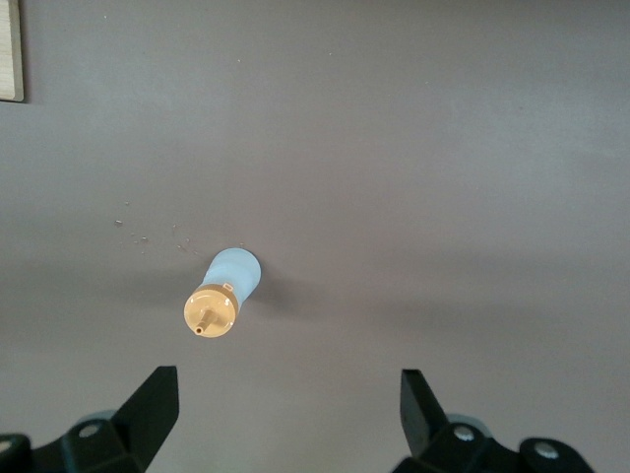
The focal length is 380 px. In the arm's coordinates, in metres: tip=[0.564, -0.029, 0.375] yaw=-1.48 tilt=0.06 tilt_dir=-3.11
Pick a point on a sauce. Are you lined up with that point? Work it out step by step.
Sauce: at (223, 296)
Going straight down, the gripper lands at: (307, 234)
Error right in the image ~ -0.084 m
Error up in the image ~ -0.037 m
Image right, in the arm's axes = (cos(yaw), sin(yaw)) = (cos(-1.48), sin(-1.48)) = (0.091, -0.996)
Image up, in the arm's axes = (-sin(yaw), cos(yaw)) = (0.996, 0.091)
Move = error right * image right + error up * image up = -0.084 * (0.091, -0.996) + (-0.037) * (0.996, 0.091) = (-0.044, 0.080) m
Target = tip + move = (0.564, -0.029) + (-0.044, 0.080) = (0.520, 0.051) m
Distance to move = sqrt((-0.044)**2 + 0.080**2) = 0.091 m
Lined up (within 0.02 m)? 0.091 >= 0.02, so no
